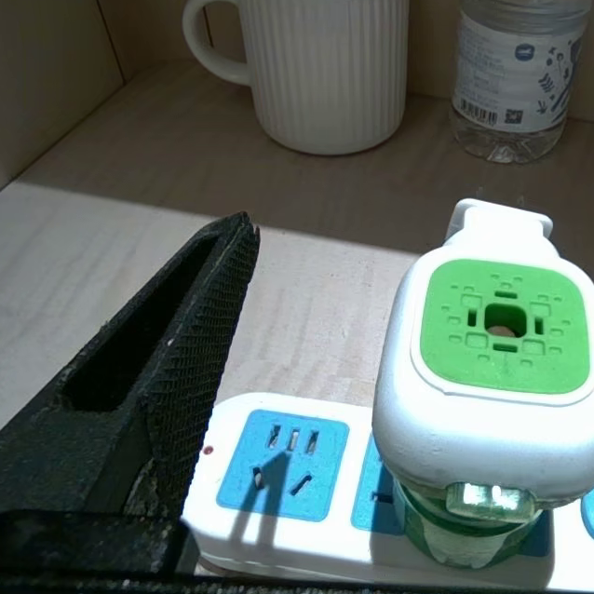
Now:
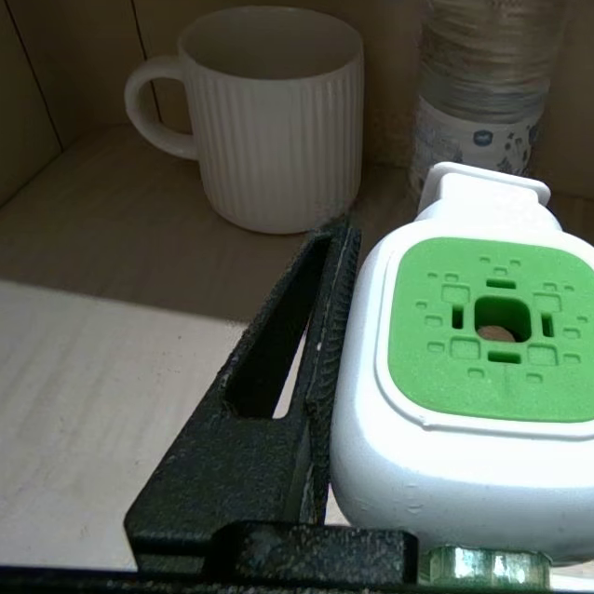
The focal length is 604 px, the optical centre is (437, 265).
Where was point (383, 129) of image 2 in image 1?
[427, 59]
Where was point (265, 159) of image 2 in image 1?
[314, 76]
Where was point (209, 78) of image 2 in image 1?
out of view
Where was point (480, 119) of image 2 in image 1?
[522, 32]
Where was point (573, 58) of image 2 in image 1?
out of view
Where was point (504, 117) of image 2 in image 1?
[545, 31]
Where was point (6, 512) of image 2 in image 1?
hidden
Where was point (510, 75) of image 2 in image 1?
out of view
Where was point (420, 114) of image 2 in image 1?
[463, 33]
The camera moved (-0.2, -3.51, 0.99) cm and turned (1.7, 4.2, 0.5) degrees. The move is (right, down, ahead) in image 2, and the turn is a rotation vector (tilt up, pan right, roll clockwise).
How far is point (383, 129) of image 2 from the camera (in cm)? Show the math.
In image 1: (427, 59)
Lens distortion: small
Corrected for the turn = (427, 59) rotated by (-1.7, -4.2, -0.5) degrees = (381, 78)
Disparity in y = 78 − 129 = -51 px
Pixels from centre = 78 − 265 = -187 px
Depth = (focal length × move down − pixels from centre × move ahead) / disparity = (604 × (-3.51) − (-187) × 0.99) / (-51) = (-2120.04 − (-185.13)) / (-51) = -1934.91 / (-51) = 37.9 cm
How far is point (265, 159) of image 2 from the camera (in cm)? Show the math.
In image 1: (314, 76)
Lens distortion: small
Corrected for the turn = (314, 76) rotated by (-1.7, -4.2, -0.5) degrees = (267, 94)
Disparity in y = 94 − 159 = -65 px
Pixels from centre = 94 − 265 = -171 px
Depth = (focal length × move down − pixels from centre × move ahead) / disparity = (604 × (-3.51) − (-171) × 0.99) / (-65) = (-2120.04 − (-169.29)) / (-65) = -1950.75 / (-65) = 30.0 cm
